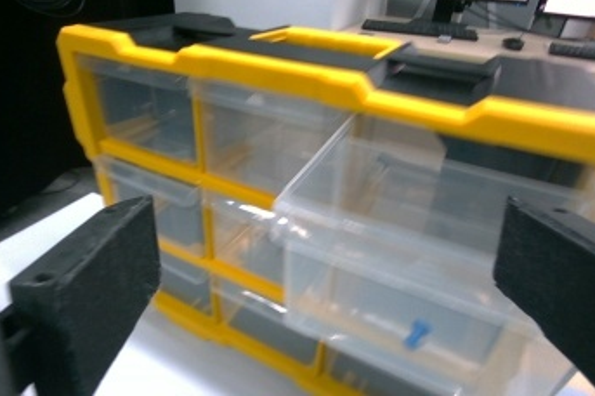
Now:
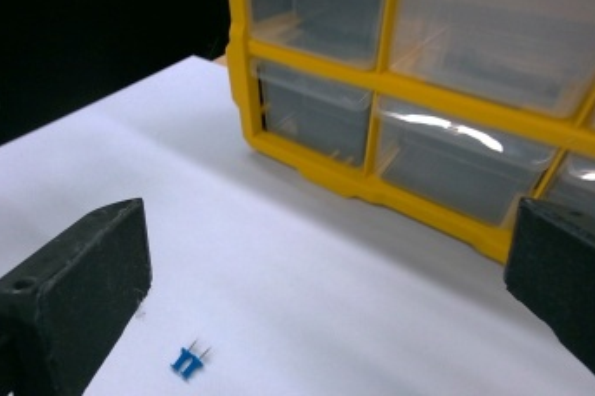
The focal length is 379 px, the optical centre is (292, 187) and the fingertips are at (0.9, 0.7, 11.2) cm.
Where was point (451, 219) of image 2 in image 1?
[277, 360]
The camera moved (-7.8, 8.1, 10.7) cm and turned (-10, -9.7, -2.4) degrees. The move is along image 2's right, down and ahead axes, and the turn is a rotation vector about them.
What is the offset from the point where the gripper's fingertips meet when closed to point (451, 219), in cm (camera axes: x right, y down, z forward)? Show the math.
Same point in image 1: (277, 360)
Lens distortion: small
Corrected for the turn = (277, 360) rotated by (10, 9.7, 2.4) degrees = (335, 287)
Parallax in x = 335 − 451 = -116 px
Pixels from centre = 335 − 292 = 43 px
Depth = (focal length × move right − pixels from centre × move ahead) / parallax = (379 × (-7.8) − 43 × 10.7) / (-116) = (-2956.2 − 460.1) / (-116) = -3416.3 / (-116) = 29.5 cm
Right of the camera = (x − centre x) × depth / focal length = (451 − 292) × 29.5 / 379 = 12.4 cm
Down from the camera = (y − centre y) × depth / focal length = (219 − 187) × 29.5 / 379 = 2.5 cm
From the fingertips = (right, down, depth) − fingertips = (12.4, 2.5, 29.5) − (0.9, 0.7, 11.2) = (11.5, 1.8, 18.3) cm
If I closed now, would that point be between the fingertips? no
